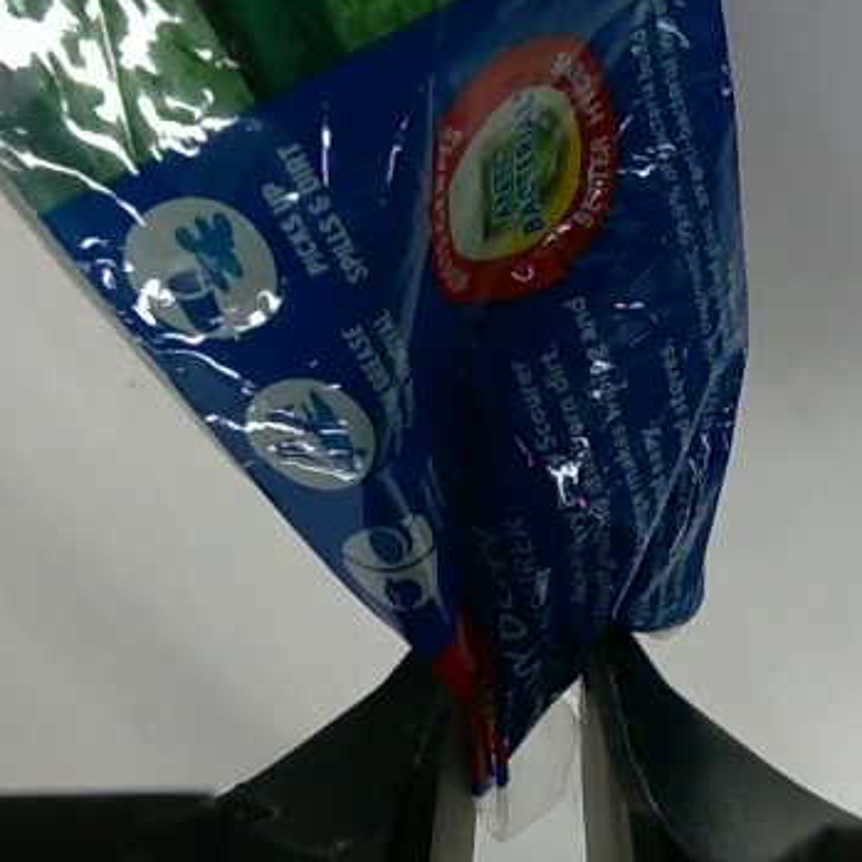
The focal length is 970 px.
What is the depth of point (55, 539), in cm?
30.2
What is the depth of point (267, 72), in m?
0.068
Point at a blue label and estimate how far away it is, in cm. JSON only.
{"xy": [443, 295], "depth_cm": 8.5}
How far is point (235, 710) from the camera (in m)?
0.318
